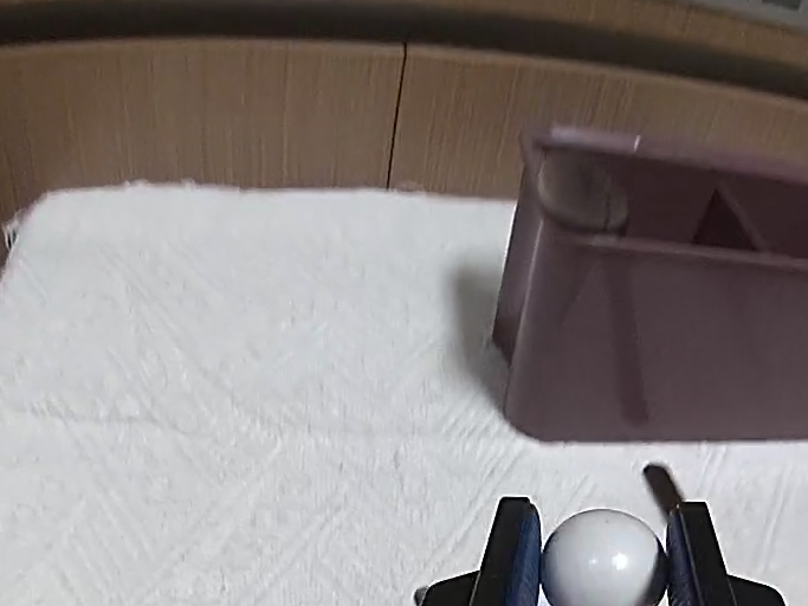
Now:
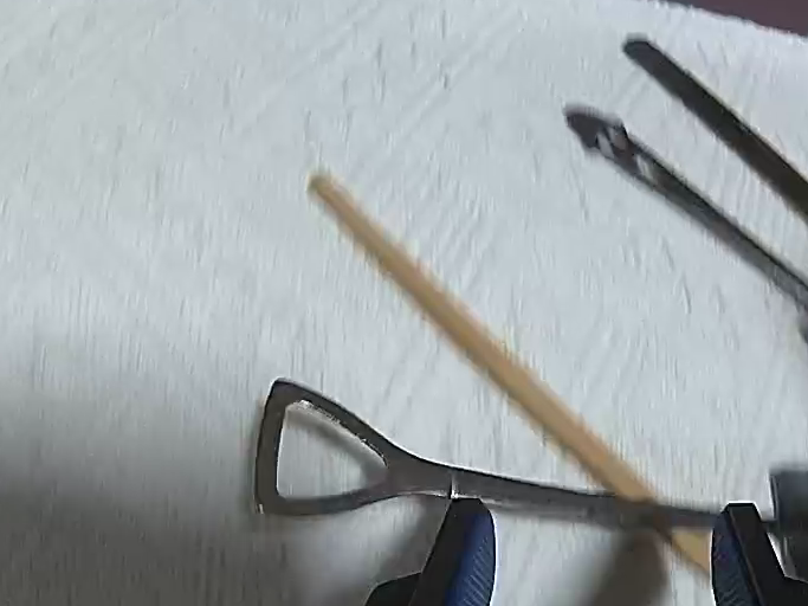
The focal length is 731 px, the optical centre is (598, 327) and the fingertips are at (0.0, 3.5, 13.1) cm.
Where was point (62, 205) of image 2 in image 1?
out of view
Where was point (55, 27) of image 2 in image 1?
[255, 516]
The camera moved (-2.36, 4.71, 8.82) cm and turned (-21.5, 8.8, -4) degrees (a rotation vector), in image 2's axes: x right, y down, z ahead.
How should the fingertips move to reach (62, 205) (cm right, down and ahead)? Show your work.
Same point in image 1: out of view, so can't triangulate
Depth by eye ≈ 12.1 cm
Right of the camera ≈ -11.2 cm
Down from the camera ≈ -2.6 cm
From the fingertips = (right, down, depth) - fingertips = (-11.2, -2.6, 12.1) - (0.0, 3.5, 13.1) = (-11.2, -6.1, -1.0) cm
Would closing now pinch that exact spot? no
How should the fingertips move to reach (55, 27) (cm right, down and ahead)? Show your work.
Same point in image 1: (255, 516)
Lens distortion: too large to triangulate
Depth by eye ≈ 13.6 cm
Right of the camera ≈ -13.9 cm
Down from the camera ≈ -7.7 cm
From the fingertips = (right, down, depth) - fingertips = (-13.9, -7.7, 13.6) - (0.0, 3.5, 13.1) = (-13.9, -11.2, 0.5) cm
Would closing now pinch that exact spot? no
